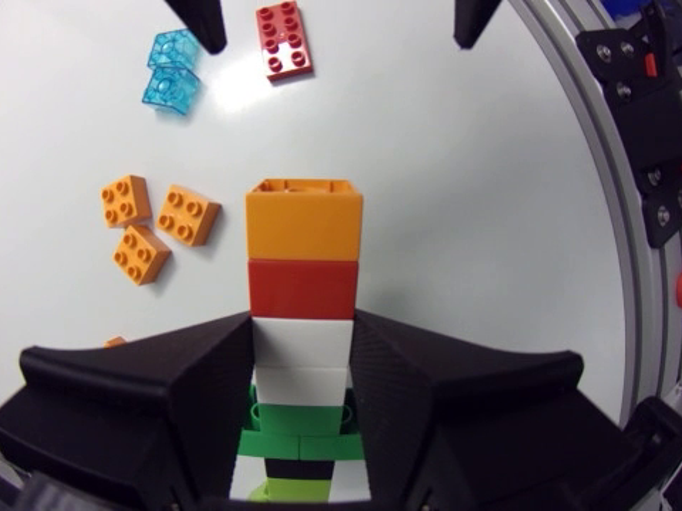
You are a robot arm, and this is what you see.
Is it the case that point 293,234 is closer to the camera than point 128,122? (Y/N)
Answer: Y
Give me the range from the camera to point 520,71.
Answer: 18.2 cm
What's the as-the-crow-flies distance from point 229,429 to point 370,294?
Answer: 14.0 cm
